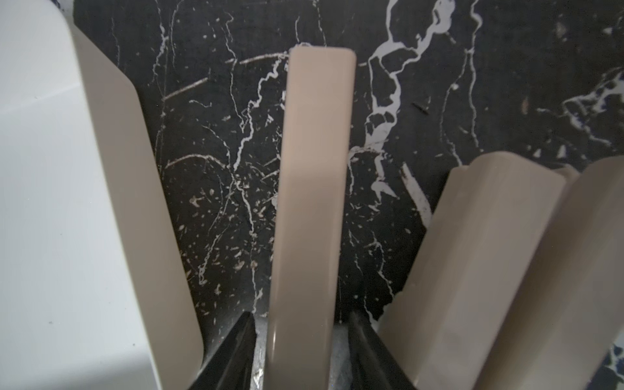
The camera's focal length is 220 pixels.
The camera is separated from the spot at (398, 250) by 12 cm.
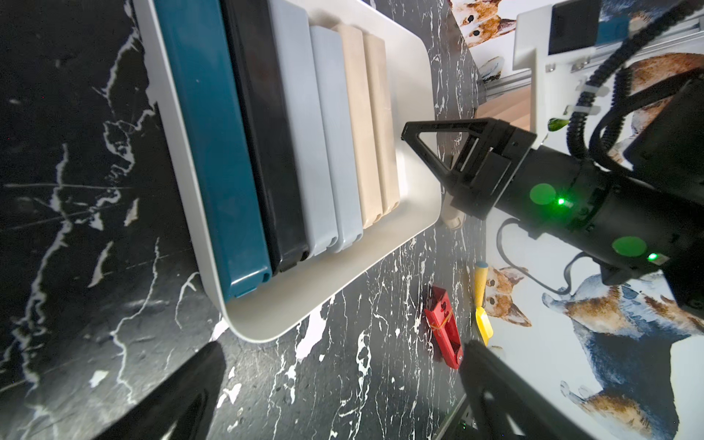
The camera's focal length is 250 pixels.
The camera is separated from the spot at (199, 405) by 8 cm.
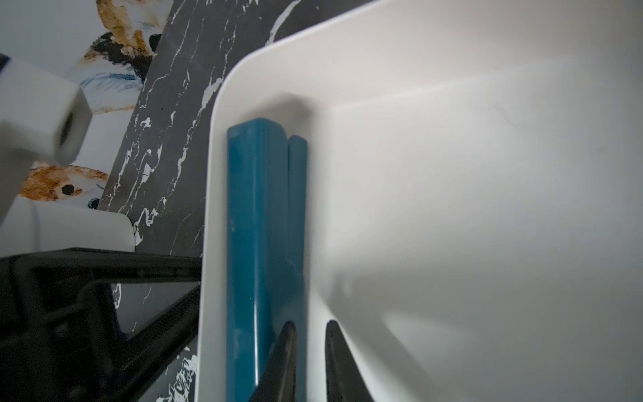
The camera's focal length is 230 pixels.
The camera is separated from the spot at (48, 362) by 7 cm.
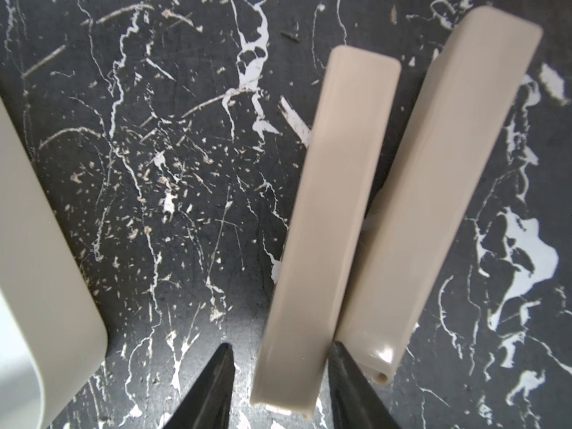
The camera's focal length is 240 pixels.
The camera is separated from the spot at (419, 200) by 9 cm.
